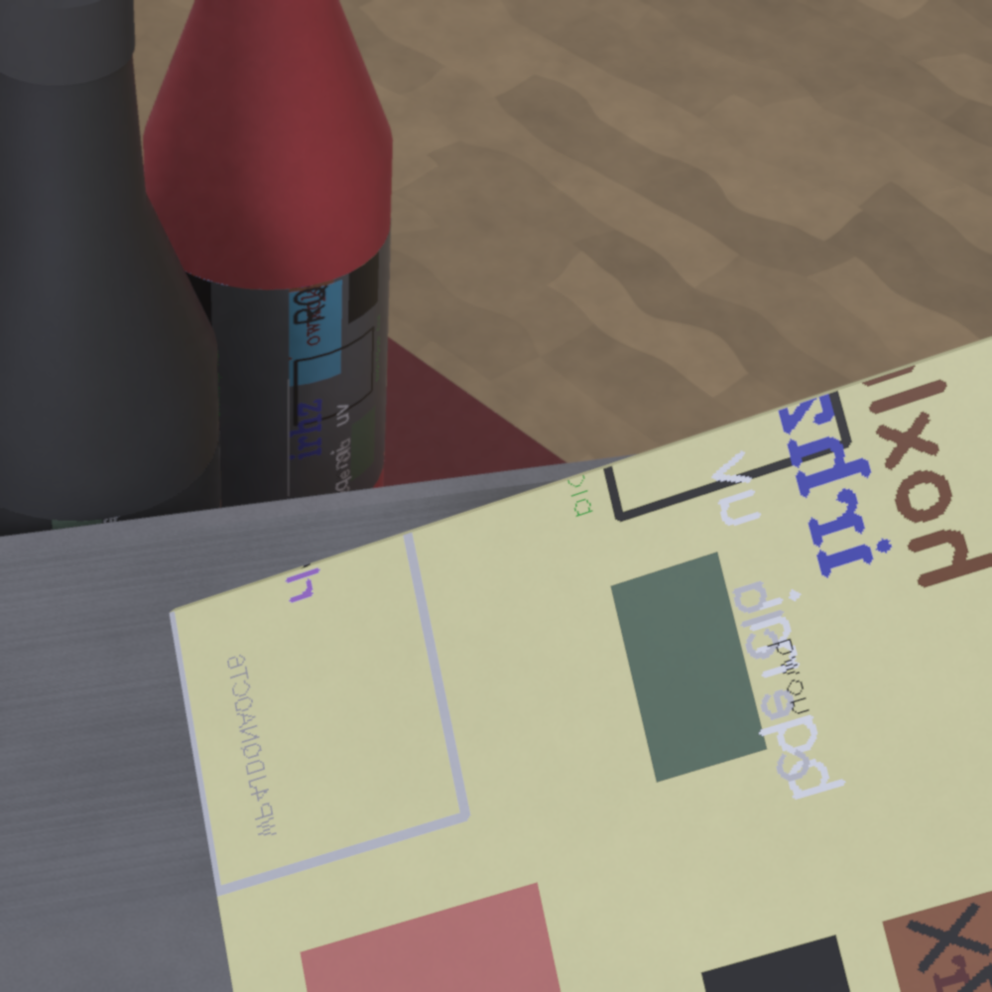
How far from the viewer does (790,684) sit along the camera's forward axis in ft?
1.416

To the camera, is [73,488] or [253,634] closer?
[253,634]

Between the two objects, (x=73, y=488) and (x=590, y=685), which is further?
(x=73, y=488)

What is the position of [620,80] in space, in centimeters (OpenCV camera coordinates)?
(11.0, -36.8, 248.6)

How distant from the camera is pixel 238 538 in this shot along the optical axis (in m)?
0.596

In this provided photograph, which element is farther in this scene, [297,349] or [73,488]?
[297,349]

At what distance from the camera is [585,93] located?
2.466 metres

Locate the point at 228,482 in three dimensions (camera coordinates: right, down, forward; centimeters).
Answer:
(-6.7, -0.3, 70.5)

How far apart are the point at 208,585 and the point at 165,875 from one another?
90 mm

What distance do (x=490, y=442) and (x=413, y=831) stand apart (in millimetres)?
369

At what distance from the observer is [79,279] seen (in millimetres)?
572

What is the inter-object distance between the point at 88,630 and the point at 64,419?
1.93 inches

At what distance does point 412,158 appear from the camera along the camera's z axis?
2.375 meters

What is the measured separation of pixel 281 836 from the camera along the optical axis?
454 millimetres

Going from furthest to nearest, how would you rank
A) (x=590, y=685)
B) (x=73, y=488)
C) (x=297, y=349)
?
(x=297, y=349), (x=73, y=488), (x=590, y=685)

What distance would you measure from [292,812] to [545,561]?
0.190ft

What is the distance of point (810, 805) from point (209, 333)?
22.7 cm

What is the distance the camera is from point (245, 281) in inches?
26.15

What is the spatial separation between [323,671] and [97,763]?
181 mm

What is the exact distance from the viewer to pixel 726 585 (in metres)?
0.440

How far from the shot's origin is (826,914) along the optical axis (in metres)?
0.419

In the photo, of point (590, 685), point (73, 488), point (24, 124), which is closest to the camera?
point (590, 685)

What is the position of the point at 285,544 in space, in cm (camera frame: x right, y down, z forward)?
(-4.5, 1.0, 60.0)
